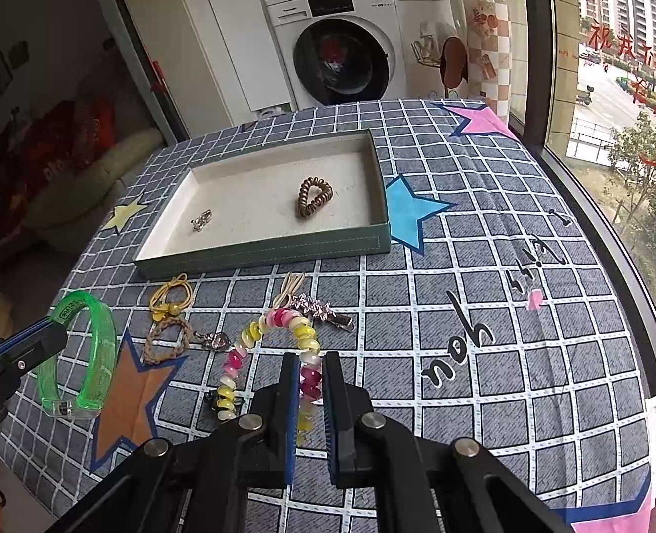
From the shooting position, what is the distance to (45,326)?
12.0 cm

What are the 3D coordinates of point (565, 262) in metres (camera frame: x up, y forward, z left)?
(0.008, 0.236, -0.234)

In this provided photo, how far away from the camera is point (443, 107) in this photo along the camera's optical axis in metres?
0.501

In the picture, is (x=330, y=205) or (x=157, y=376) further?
(x=330, y=205)

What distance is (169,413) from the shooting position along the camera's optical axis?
21.5 cm

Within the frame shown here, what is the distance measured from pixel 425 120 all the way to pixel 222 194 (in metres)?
0.358

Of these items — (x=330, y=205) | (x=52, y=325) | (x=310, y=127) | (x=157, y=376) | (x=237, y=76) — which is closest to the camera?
(x=52, y=325)

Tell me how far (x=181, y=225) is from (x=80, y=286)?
202 millimetres

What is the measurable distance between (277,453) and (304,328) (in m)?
0.074

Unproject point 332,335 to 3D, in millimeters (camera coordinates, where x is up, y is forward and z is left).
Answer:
(-55, 241, -4)

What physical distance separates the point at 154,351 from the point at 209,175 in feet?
0.994

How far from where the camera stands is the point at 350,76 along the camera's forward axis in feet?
4.033

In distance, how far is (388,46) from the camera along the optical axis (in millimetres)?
1173

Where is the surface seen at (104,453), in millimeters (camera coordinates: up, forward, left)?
(-175, 190, 210)

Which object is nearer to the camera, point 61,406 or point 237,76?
point 61,406

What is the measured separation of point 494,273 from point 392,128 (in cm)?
32.3

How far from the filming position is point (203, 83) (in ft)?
3.537

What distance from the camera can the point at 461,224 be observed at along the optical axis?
295mm

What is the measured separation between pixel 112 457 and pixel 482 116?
71.6 centimetres

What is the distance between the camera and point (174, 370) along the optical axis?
243 millimetres

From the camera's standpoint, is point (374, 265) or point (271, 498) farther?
point (374, 265)

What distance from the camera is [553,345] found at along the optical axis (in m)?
0.191

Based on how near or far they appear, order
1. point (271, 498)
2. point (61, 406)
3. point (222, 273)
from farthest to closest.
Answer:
point (222, 273), point (271, 498), point (61, 406)
